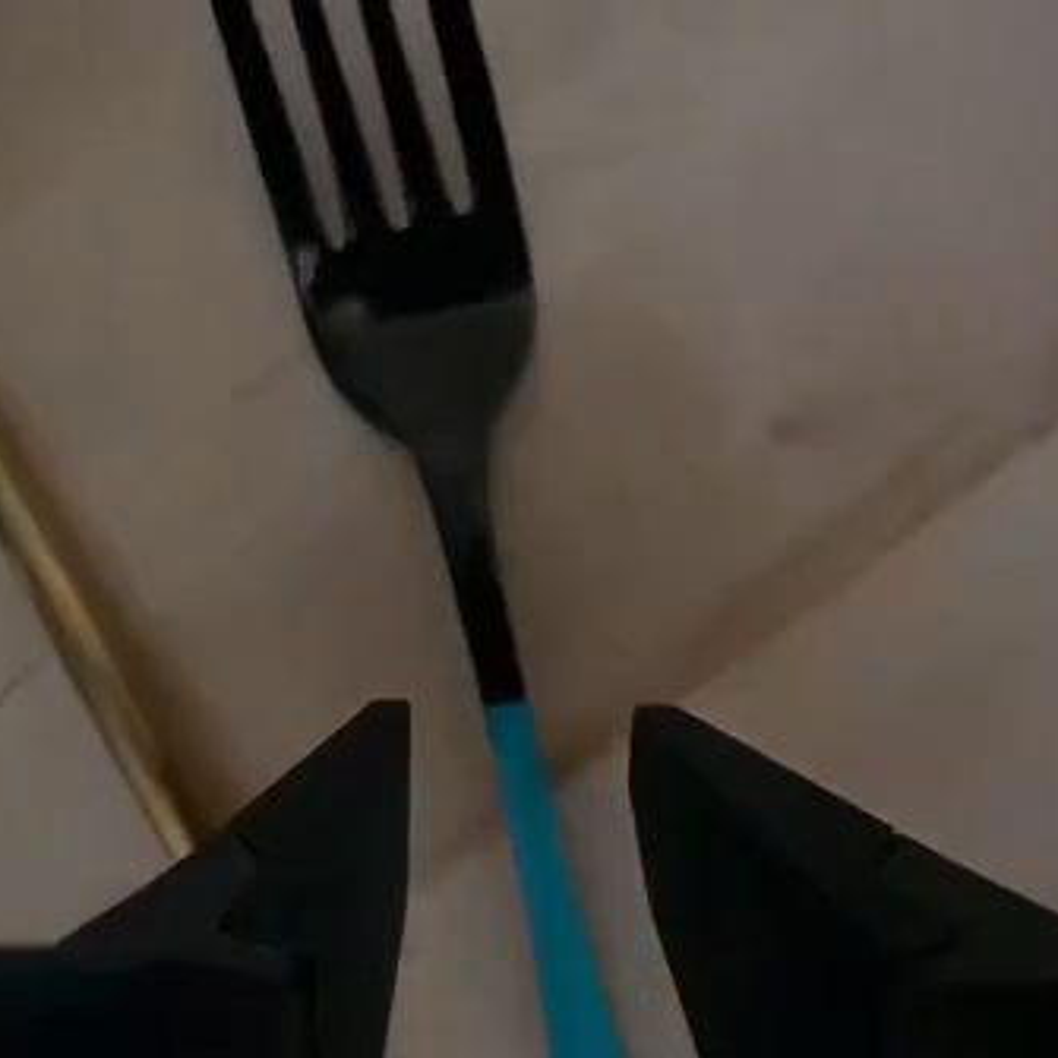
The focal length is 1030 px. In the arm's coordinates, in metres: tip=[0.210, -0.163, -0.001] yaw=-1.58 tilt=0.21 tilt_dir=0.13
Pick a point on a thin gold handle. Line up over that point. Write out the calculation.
Thin gold handle: at (26, 538)
Where the gripper would land: (528, 728)
Gap right in the picture ≈ -0.060 m
Gap up in the picture ≈ 0.022 m
Picture right, in the arm's axes = (cos(yaw), sin(yaw)) = (cos(-1.58), sin(-1.58)) = (-0.009, -1.000)
Picture up, in the arm's axes = (-sin(yaw), cos(yaw)) = (1.000, -0.009)
Move = gap right × picture right + gap up × picture up = -0.060 × (-0.009, -1.000) + 0.022 × (1.000, -0.009) = (0.023, 0.060) m
Goal = tip + move = (0.210, -0.163) + (0.023, 0.060) = (0.233, -0.103) m
Distance to move = √(0.023² + 0.060²) = 0.064 m
Already lined up (within 0.02 m)? 0.064 ≥ 0.02, so no
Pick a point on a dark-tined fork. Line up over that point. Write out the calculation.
Dark-tined fork: at (427, 317)
Where the gripper would land: (528, 728)
Gap right in the picture ≈ -0.011 m
Gap up in the picture ≈ 0.047 m
Picture right, in the arm's axes = (cos(yaw), sin(yaw)) = (cos(-1.58), sin(-1.58)) = (-0.009, -1.000)
Picture up, in the arm's axes = (-sin(yaw), cos(yaw)) = (1.000, -0.009)
Move = gap right × picture right + gap up × picture up = -0.011 × (-0.009, -1.000) + 0.047 × (1.000, -0.009) = (0.047, 0.011) m
Goal = tip + move = (0.210, -0.163) + (0.047, 0.011) = (0.257, -0.152) m
Distance to move = √(0.047² + 0.011²) = 0.048 m
Already lined up (within 0.02 m)? 0.048 ≥ 0.02, so no
